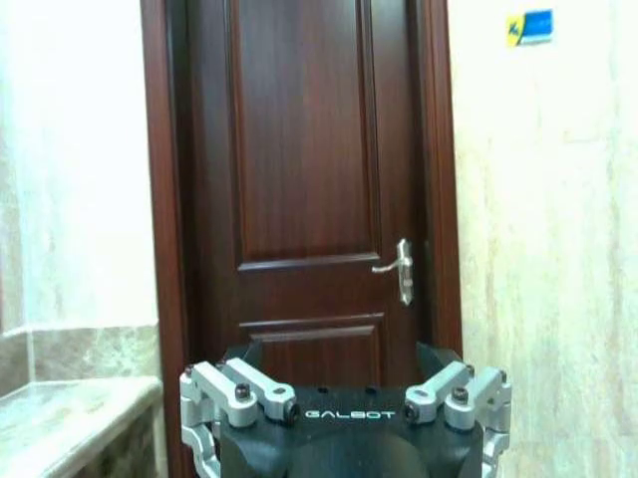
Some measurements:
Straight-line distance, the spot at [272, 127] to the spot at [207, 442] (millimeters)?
909
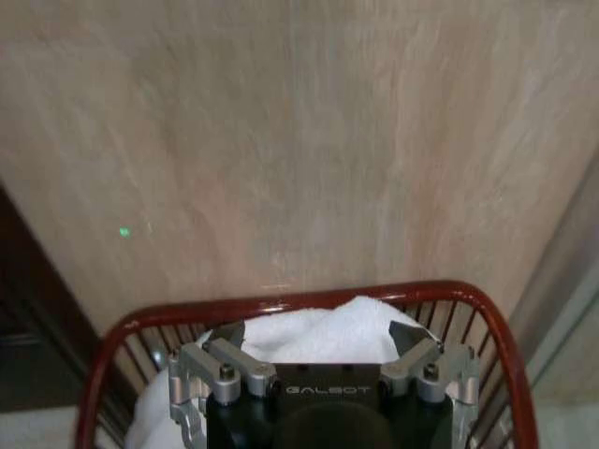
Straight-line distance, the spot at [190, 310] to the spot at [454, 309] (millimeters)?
311
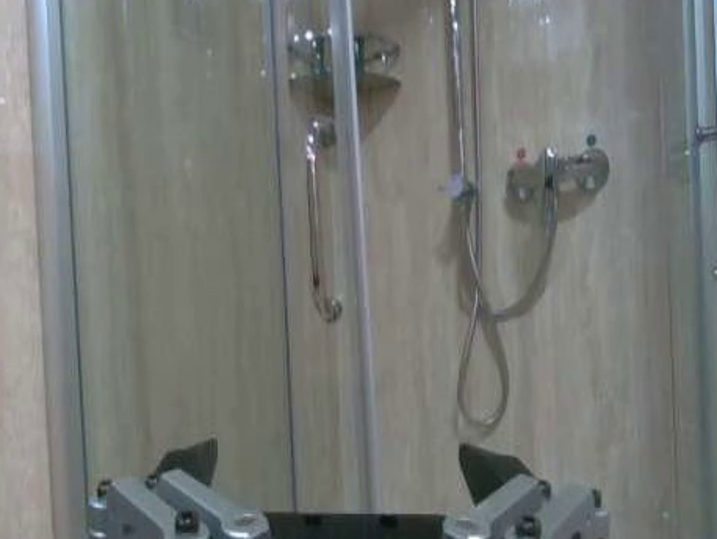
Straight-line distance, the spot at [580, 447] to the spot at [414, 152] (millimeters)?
650
